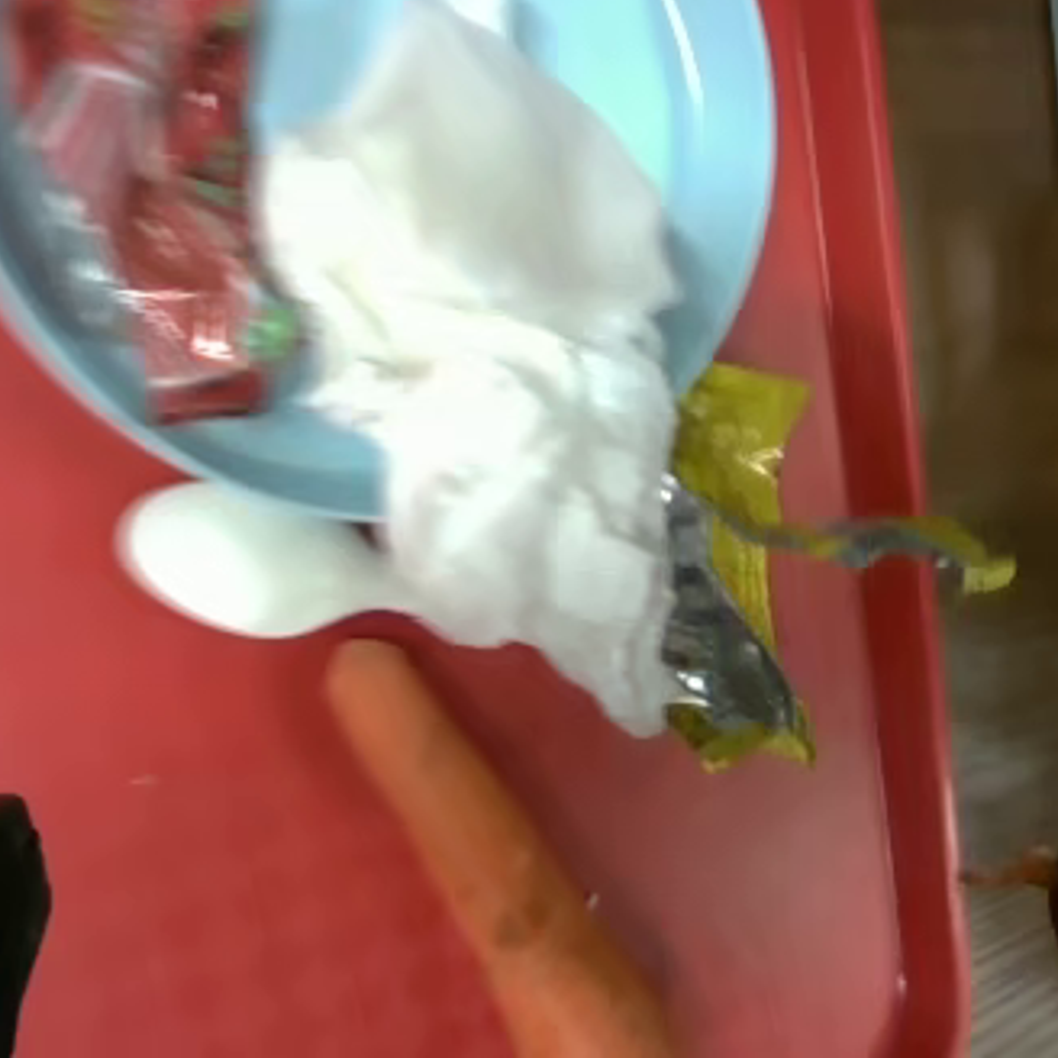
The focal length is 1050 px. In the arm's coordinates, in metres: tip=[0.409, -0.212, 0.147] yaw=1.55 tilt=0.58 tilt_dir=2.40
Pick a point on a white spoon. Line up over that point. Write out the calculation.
White spoon: pixel (269, 572)
Spot straight below the gripper: (287, 611)
Gap right in the image ≈ -0.004 m
Gap up in the image ≈ 0.009 m
Image right, in the arm's axes = (cos(yaw), sin(yaw)) = (cos(1.55), sin(1.55)) = (0.021, 1.000)
Image up, in the arm's axes = (-sin(yaw), cos(yaw)) = (-1.000, 0.021)
Move = gap right * image right + gap up * image up = -0.004 * (0.021, 1.000) + 0.009 * (-1.000, 0.021) = (-0.009, -0.004) m
Goal = tip + move = (0.409, -0.212) + (-0.009, -0.004) = (0.400, -0.216) m
Distance to move = sqrt((-0.009)^2 + (-0.004)^2) = 0.010 m
Already lined up (within 0.02 m)? 0.010 < 0.02, so yes
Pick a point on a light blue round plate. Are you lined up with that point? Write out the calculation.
Light blue round plate: pixel (640, 8)
Spot straight below the gripper: (287, 611)
Gap right in the image ≈ 0.084 m
Gap up in the image ≈ 0.146 m
Image right, in the arm's axes = (cos(yaw), sin(yaw)) = (cos(1.55), sin(1.55)) = (0.021, 1.000)
Image up, in the arm's axes = (-sin(yaw), cos(yaw)) = (-1.000, 0.021)
Move = gap right * image right + gap up * image up = 0.084 * (0.021, 1.000) + 0.146 * (-1.000, 0.021) = (-0.144, 0.087) m
Goal = tip + move = (0.409, -0.212) + (-0.144, 0.087) = (0.265, -0.125) m
Distance to move = sqrt((-0.144)^2 + 0.087^2) = 0.168 m
Lined up (within 0.02 m)? 0.168 >= 0.02, so no
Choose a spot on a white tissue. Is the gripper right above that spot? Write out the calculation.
White tissue: pixel (462, 201)
Spot straight below the gripper: (287, 611)
Gap right in the image ≈ 0.025 m
Gap up in the image ≈ 0.083 m
Image right, in the arm's axes = (cos(yaw), sin(yaw)) = (cos(1.55), sin(1.55)) = (0.021, 1.000)
Image up, in the arm's axes = (-sin(yaw), cos(yaw)) = (-1.000, 0.021)
Move = gap right * image right + gap up * image up = 0.025 * (0.021, 1.000) + 0.083 * (-1.000, 0.021) = (-0.082, 0.027) m
Goal = tip + move = (0.409, -0.212) + (-0.082, 0.027) = (0.327, -0.185) m
Distance to move = sqrt((-0.082)^2 + 0.027^2) = 0.086 m
Lined up (within 0.02 m)? 0.086 >= 0.02, so no
